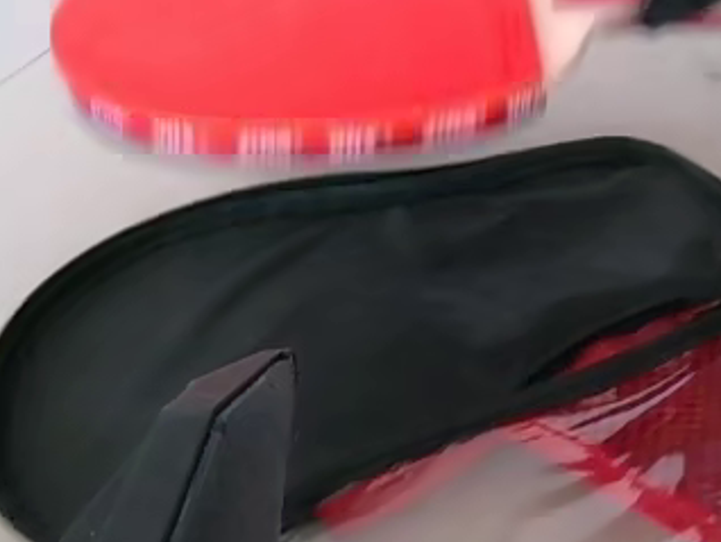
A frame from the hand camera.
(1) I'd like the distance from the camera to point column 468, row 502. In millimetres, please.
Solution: approx. 255mm
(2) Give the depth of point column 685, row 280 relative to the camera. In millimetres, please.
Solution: approx. 301mm
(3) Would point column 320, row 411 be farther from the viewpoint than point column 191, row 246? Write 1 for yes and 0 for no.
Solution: 0
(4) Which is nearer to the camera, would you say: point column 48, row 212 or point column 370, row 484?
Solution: point column 370, row 484
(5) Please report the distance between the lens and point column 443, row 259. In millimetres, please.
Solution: approx. 337mm
